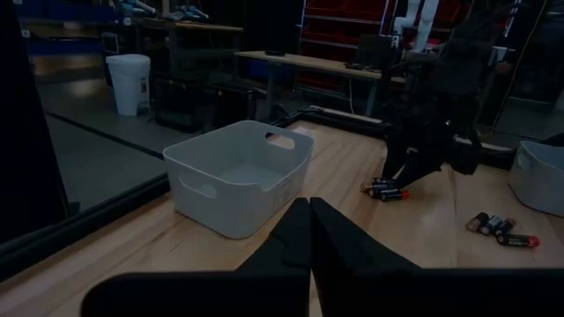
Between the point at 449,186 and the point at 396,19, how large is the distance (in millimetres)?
2330

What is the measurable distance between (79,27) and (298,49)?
2.708 metres

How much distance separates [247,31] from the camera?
149.96 inches

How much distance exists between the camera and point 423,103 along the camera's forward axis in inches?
16.76

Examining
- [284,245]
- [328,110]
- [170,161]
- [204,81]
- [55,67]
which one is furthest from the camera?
[55,67]

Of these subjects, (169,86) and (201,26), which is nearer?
(169,86)

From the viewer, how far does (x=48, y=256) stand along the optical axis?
0.938ft

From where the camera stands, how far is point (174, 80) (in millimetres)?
2851

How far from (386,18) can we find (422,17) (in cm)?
137.7

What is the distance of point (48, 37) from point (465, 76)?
428.9cm

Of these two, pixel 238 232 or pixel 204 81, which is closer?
pixel 238 232

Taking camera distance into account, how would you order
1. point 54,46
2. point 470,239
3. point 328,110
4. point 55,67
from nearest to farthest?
point 470,239 < point 328,110 < point 54,46 < point 55,67

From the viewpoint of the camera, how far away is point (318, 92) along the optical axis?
3867mm

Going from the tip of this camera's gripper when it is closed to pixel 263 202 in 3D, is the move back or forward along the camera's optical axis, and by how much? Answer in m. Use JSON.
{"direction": "forward", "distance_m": 0.240}

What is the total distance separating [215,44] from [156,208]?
3672 millimetres

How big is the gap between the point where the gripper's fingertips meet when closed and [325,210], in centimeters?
1.9

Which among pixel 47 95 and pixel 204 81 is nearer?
pixel 204 81

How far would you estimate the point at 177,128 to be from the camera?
9.590 feet

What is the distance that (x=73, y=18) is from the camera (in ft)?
10.079

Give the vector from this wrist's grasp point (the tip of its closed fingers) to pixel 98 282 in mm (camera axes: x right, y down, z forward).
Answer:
(-185, 95, 156)

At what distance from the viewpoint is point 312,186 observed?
18.63 inches

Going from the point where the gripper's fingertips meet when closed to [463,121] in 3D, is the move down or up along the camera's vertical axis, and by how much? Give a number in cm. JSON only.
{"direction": "up", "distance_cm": 7.7}

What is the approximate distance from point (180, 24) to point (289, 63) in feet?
4.335

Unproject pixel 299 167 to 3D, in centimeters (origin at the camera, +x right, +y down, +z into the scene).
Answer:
(2.1, 0.9, 39.8)

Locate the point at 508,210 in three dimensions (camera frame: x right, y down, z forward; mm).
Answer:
(371, 81, 466)

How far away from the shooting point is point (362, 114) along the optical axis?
3126mm

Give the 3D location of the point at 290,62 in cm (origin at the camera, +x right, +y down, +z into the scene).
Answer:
(6.6, -100.8, 292.5)
